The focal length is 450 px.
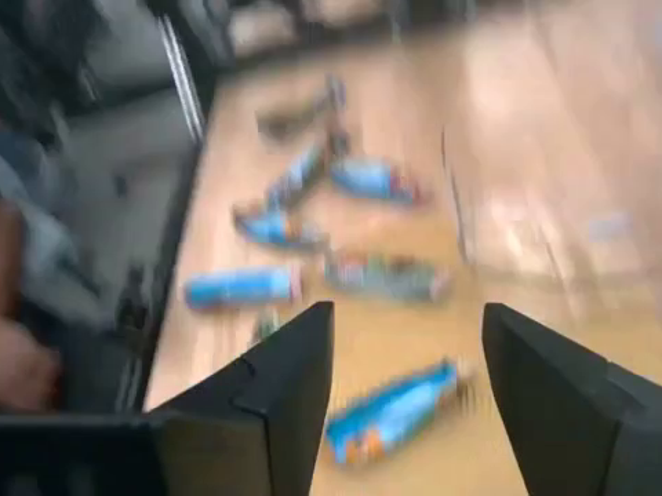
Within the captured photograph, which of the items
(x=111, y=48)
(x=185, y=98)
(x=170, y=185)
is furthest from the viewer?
(x=111, y=48)

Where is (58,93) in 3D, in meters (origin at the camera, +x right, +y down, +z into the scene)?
(-0.432, -0.248, 0.739)

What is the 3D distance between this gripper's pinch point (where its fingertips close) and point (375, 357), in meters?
0.29

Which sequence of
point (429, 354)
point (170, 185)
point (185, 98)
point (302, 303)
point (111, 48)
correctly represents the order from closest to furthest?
point (429, 354)
point (302, 303)
point (170, 185)
point (185, 98)
point (111, 48)

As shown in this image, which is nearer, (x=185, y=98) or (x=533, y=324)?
(x=533, y=324)

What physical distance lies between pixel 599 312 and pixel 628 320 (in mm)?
21

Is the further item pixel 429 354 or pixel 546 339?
pixel 429 354

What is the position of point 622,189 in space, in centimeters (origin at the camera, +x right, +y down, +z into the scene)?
(27.3, -5.5, 39.4)

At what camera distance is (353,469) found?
1.111 feet

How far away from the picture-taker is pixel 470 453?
31.6 cm

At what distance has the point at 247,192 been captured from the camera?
0.57 meters

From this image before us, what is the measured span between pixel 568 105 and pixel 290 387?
52.0 cm

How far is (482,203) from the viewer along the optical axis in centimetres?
43.8

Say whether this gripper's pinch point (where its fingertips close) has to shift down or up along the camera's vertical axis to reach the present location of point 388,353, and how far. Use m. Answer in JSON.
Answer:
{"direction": "down", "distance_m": 0.073}

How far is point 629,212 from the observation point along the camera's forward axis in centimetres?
37.8

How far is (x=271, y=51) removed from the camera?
70.5 cm

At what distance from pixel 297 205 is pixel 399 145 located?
140 millimetres

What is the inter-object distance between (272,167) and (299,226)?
0.14 meters

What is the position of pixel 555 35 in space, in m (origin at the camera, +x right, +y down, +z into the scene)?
(0.285, -0.271, 0.540)

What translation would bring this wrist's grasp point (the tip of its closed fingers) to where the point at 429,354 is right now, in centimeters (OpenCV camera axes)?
(6.4, 7.1, 26.0)

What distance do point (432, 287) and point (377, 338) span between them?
6.7 centimetres

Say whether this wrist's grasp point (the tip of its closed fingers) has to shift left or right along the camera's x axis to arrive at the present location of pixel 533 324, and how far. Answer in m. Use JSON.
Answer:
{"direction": "right", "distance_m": 0.021}

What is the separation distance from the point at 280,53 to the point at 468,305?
0.51 m

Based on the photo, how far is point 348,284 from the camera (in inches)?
16.58

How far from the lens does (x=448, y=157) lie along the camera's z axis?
0.49 m

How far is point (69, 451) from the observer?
0.117 feet
